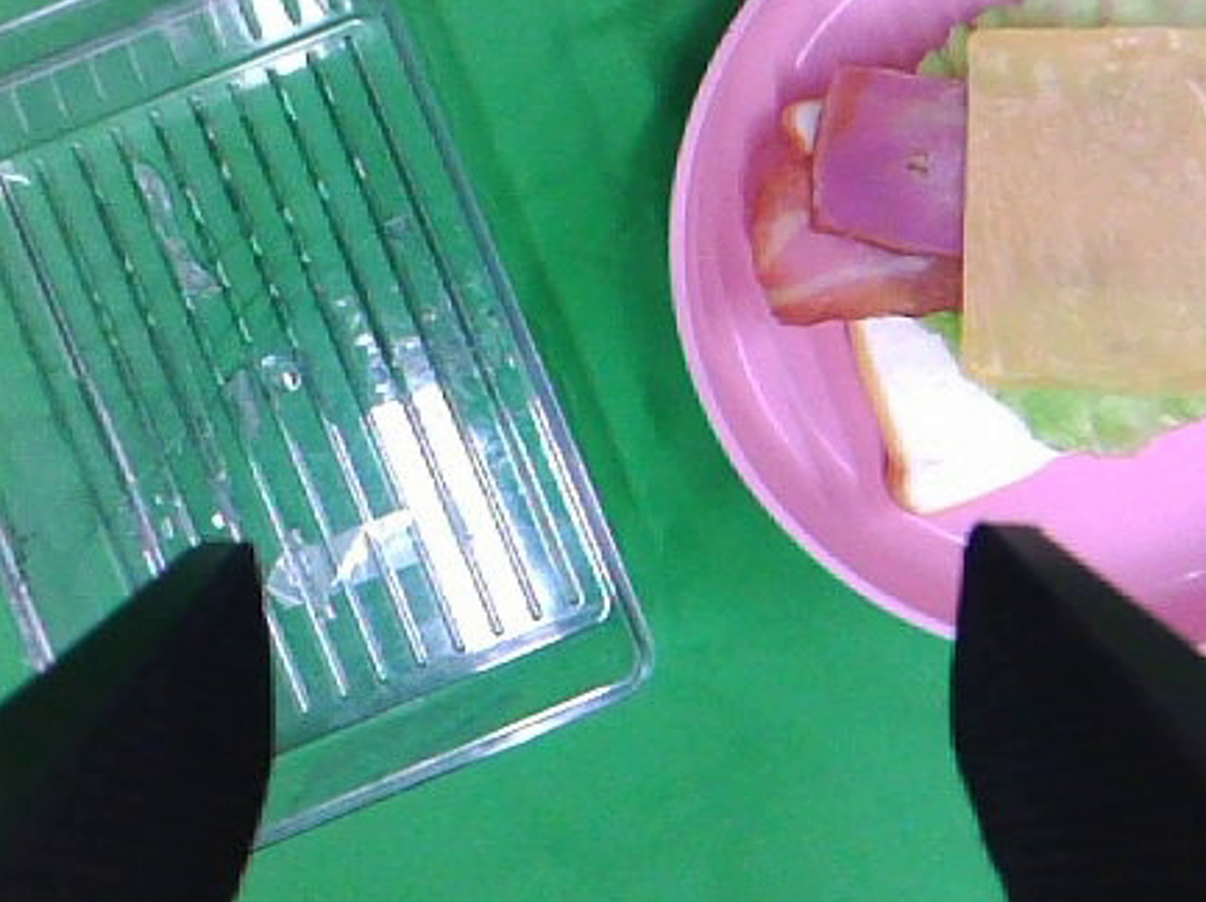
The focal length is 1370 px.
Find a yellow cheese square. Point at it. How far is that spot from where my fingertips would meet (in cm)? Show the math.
Where the fingertips would meet: pixel (603, 628), depth ~ 12.1 cm
Yellow cheese square: pixel (1140, 154), depth ~ 33.2 cm
Forward = object depth - fingertip depth = 33.2 - 12.1 = 21.1 cm
Right of the fingertips ~ 12.9 cm
Down from the fingertips ~ -5.9 cm
Distance = sqrt(forward**2 + right**2 + down**2) = sqrt(21.1**2 + 12.9**2 + (-5.9)**2) = 25.4 cm
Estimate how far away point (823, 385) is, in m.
0.360
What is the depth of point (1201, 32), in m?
0.329
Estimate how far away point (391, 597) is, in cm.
36.5
